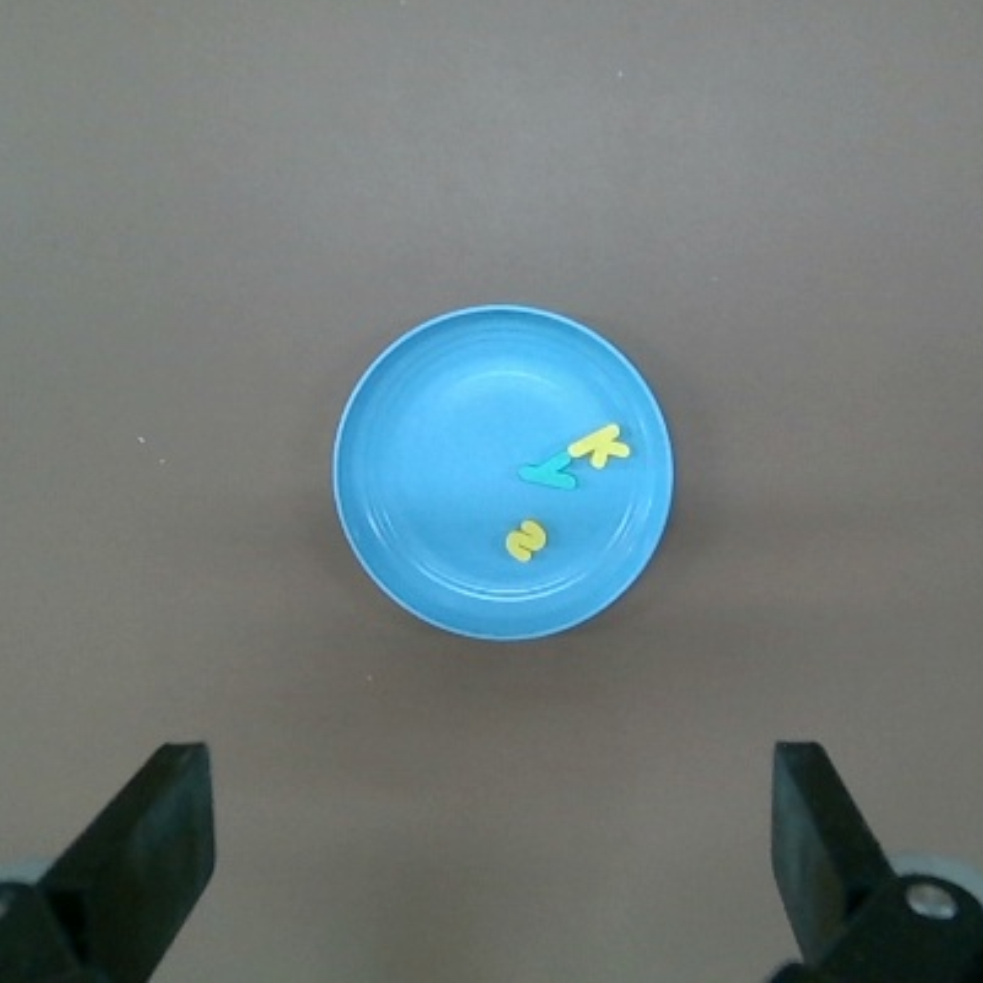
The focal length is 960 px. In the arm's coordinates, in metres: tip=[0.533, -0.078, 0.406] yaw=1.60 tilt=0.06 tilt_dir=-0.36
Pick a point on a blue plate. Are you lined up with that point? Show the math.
Blue plate: pixel (480, 394)
Spot straight below the gripper: (554, 410)
Gap right in the picture ≈ -0.043 m
Gap up in the picture ≈ 0.010 m
Picture right, in the arm's axes = (cos(yaw), sin(yaw)) = (cos(1.60), sin(1.60)) = (-0.029, 1.000)
Picture up, in the arm's axes = (-sin(yaw), cos(yaw)) = (-1.000, -0.029)
Move = gap right * picture right + gap up * picture up = -0.043 * (-0.029, 1.000) + 0.010 * (-1.000, -0.029) = (-0.009, -0.043) m
New position = tip + move = (0.533, -0.078) + (-0.009, -0.043) = (0.524, -0.121) m
Length of the move = sqrt((-0.009)^2 + (-0.043)^2) = 0.044 m
Lined up (within 0.02 m)? 0.044 >= 0.02, so no
